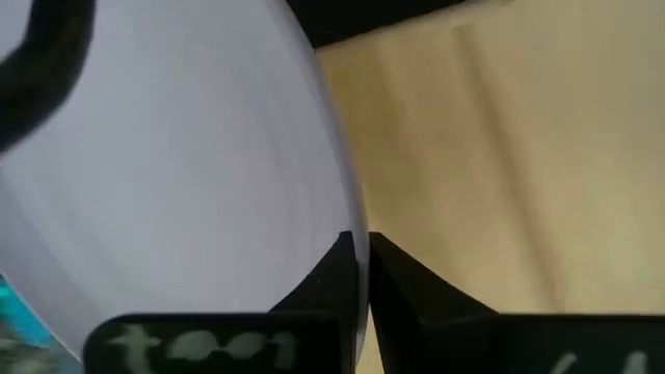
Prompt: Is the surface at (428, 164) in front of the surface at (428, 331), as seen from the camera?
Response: Nope.

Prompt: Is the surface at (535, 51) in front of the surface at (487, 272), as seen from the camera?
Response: Yep.

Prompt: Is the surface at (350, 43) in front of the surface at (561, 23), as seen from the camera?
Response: Nope.

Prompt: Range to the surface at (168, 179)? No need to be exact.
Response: 15 cm.

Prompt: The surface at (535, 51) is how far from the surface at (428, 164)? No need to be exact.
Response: 8 cm.

